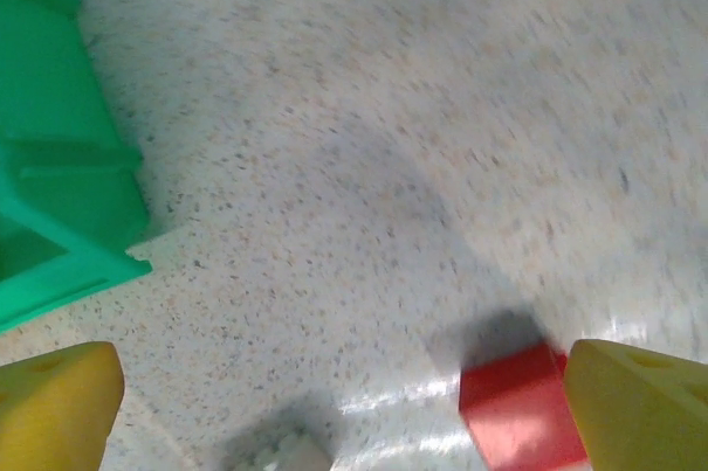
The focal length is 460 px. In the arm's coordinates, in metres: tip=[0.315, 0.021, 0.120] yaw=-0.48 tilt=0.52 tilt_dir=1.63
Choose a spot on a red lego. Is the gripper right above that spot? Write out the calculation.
Red lego: at (514, 409)
Spot straight below the gripper: (412, 268)
Gap right in the image: about 0.039 m
Gap up in the image: about -0.044 m
Image right, in the arm's axes = (cos(yaw), sin(yaw)) = (cos(-0.48), sin(-0.48)) = (0.887, -0.462)
Image up, in the arm's axes = (-sin(yaw), cos(yaw)) = (0.462, 0.887)
Move = gap right * image right + gap up * image up = 0.039 * (0.887, -0.462) + (-0.044) * (0.462, 0.887) = (0.014, -0.057) m
New position = tip + move = (0.315, 0.021) + (0.014, -0.057) = (0.329, -0.036) m
Length of the move = sqrt(0.014^2 + (-0.057)^2) = 0.059 m
Lined up (within 0.02 m)? 0.059 >= 0.02, so no
